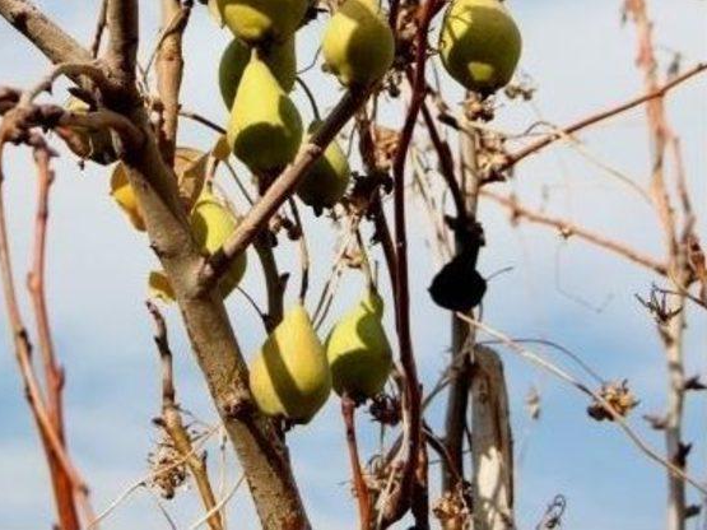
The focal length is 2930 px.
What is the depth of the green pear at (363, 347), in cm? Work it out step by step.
Opposite edges: (350, 308), (368, 400)
Actual span ≈ 5.3 cm
Span in pixels = sqrt((368 - 350)^2 + (400 - 308)^2) = 94 px
Depth = focal length * actual span / span in pixels = 2930 * 5.3 / 94 = 165.2 cm
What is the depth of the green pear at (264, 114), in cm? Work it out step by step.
Opposite edges: (256, 52), (256, 176)
Actual span ≈ 6.8 cm
Span in pixels = 176 - 52 = 124 px
Depth = focal length * actual span / span in pixels = 2930 * 6.8 / 124 = 160.7 cm
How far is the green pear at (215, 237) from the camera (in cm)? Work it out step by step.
Opposite edges: (202, 194), (237, 287)
Actual span ≈ 5.7 cm
Span in pixels = sqrt((237 - 202)^2 + (287 - 194)^2) = 99 px
Depth = focal length * actual span / span in pixels = 2930 * 5.7 / 99 = 168.7 cm
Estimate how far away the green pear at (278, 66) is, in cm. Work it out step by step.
Opposite edges: (217, 74), (296, 74)
Actual span ≈ 4.5 cm
Span in pixels = 296 - 217 = 79 px
Depth = focal length * actual span / span in pixels = 2930 * 4.5 / 79 = 166.9 cm
